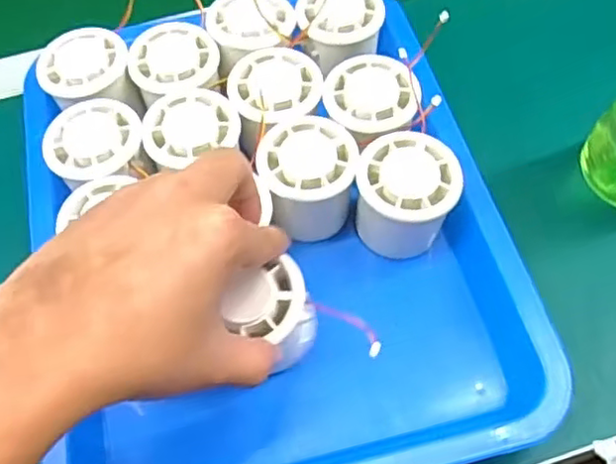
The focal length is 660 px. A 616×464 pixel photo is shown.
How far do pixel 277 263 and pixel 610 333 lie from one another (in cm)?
19.6

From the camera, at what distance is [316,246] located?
40.9 centimetres

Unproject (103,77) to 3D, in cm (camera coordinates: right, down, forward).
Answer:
(-12.7, -9.6, 40.7)

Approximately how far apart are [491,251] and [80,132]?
9.61 inches

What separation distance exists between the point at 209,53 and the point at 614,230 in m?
0.27

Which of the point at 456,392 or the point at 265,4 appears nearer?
the point at 456,392

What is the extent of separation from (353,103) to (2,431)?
0.878ft

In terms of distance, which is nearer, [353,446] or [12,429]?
[12,429]

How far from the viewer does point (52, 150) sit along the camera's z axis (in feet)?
1.24

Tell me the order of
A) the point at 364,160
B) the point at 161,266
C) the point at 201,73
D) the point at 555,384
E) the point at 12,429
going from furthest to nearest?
the point at 201,73 > the point at 364,160 > the point at 555,384 > the point at 161,266 > the point at 12,429

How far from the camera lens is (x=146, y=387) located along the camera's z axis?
0.23 m

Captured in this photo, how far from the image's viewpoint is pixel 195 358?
0.25 meters

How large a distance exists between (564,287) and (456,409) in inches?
4.12

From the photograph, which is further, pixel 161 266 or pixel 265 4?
pixel 265 4

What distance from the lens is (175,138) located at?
0.38m

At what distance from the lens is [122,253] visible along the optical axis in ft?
0.77

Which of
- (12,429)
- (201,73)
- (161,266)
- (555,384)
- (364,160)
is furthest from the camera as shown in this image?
(201,73)

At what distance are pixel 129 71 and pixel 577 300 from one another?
304mm

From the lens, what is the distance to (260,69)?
0.41 metres

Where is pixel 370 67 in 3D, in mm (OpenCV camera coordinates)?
(39, -101, 406)

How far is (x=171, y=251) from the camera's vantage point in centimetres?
24.0

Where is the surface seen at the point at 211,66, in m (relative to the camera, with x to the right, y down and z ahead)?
(-0.061, -0.104, 0.414)

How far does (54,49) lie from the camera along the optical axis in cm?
41.4
